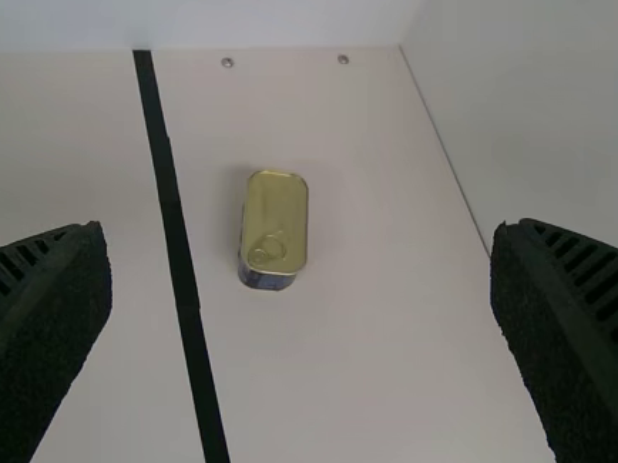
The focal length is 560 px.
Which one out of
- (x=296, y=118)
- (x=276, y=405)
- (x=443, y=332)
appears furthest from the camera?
(x=296, y=118)

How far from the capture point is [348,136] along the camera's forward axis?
61.6 centimetres

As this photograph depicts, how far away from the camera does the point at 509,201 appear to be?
0.557m

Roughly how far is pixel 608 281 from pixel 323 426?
41.5cm

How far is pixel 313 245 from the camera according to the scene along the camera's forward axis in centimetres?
54.5

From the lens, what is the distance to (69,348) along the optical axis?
3.94 inches

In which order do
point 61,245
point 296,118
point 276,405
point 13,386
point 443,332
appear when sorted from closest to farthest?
point 13,386 < point 61,245 < point 276,405 < point 443,332 < point 296,118

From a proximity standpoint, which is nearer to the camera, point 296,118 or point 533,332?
point 533,332

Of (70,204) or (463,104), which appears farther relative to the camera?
(463,104)

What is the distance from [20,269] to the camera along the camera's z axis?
0.097m

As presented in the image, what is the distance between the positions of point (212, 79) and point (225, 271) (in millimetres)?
224

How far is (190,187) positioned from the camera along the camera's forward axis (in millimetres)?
541

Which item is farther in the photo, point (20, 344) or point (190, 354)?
point (190, 354)

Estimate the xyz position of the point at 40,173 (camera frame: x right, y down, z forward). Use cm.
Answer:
(-24.0, -5.3, 51.1)

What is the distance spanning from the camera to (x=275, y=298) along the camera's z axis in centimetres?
51.2

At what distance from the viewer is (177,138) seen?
56.2 cm

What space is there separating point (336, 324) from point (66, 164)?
287 mm

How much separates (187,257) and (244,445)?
16.6 centimetres

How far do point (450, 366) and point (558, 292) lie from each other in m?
0.461

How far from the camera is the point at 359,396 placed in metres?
0.489

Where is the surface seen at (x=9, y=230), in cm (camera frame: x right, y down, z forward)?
(-25.1, -0.2, 48.2)

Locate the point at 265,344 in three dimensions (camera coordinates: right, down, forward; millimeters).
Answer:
(-37, 96, 491)

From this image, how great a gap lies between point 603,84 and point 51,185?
48.0cm
